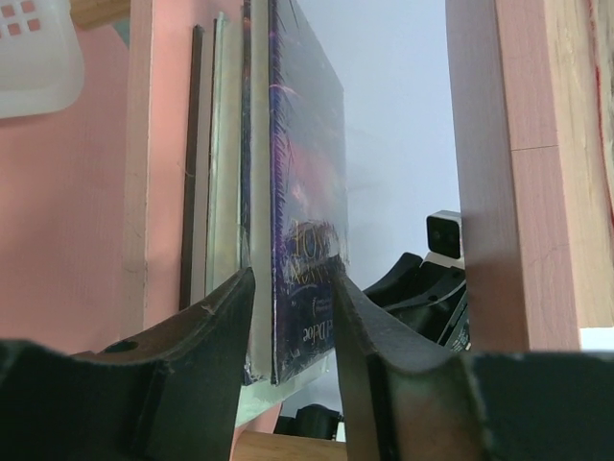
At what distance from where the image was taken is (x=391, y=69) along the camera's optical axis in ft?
2.177

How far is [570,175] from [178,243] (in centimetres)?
18.7

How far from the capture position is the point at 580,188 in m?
0.156

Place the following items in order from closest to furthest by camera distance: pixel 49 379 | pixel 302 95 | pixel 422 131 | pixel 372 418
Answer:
pixel 49 379
pixel 372 418
pixel 302 95
pixel 422 131

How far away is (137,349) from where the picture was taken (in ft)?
0.235

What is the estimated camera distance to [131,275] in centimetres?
17.8

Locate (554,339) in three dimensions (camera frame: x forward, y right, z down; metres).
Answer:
(0.120, 0.081, 0.034)

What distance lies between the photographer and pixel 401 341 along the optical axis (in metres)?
0.080

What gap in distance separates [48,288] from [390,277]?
300 mm

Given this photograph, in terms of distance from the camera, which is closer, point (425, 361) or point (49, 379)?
point (49, 379)

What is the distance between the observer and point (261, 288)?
173 mm

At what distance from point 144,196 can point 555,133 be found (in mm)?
172

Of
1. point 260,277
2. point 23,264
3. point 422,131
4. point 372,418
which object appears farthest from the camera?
point 422,131

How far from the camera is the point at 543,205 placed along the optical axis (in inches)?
4.91

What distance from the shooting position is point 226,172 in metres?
0.195

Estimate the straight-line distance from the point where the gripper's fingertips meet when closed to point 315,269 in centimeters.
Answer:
7.1

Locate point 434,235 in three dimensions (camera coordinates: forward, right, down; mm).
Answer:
(391, 134, 3)

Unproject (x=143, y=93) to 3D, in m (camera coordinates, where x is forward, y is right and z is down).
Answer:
(0.187, -0.081, -0.070)

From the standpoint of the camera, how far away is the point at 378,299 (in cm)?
35.2

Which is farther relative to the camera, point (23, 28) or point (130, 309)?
point (23, 28)

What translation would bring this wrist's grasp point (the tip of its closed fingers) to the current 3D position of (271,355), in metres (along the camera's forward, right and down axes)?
(0.018, -0.010, 0.037)

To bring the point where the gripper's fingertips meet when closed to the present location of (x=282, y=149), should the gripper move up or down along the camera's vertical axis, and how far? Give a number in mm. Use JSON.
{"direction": "up", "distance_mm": 59}

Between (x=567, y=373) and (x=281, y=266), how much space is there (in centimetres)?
14.7

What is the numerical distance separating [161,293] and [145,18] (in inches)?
5.55

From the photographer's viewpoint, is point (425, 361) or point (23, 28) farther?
point (23, 28)

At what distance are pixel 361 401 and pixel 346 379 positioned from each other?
0.023m

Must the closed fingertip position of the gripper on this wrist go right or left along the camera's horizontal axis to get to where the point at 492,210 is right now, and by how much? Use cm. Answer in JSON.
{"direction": "right", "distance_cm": 9.0}
